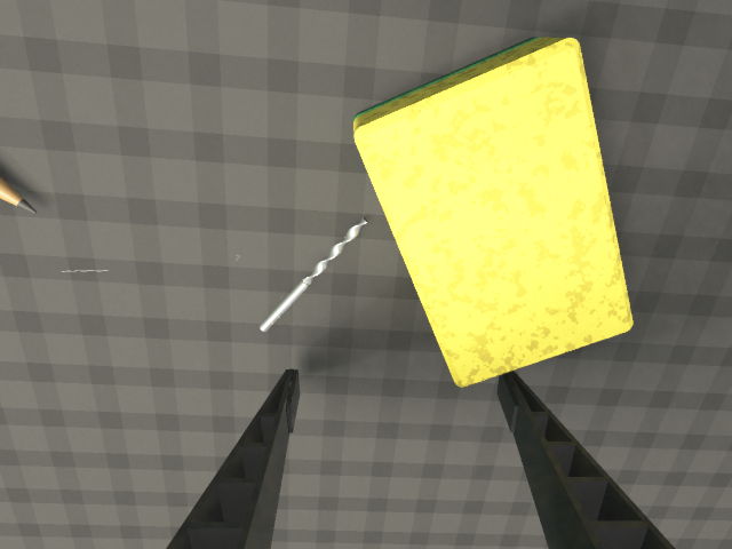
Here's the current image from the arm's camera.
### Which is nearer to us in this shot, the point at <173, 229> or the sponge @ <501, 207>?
sponge @ <501, 207>

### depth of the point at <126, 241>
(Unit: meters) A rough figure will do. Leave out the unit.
0.16

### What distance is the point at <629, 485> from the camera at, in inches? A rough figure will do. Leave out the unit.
8

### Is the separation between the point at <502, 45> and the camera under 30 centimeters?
yes

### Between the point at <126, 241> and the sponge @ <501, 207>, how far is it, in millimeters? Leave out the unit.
115

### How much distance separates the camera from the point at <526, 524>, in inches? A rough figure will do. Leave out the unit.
9

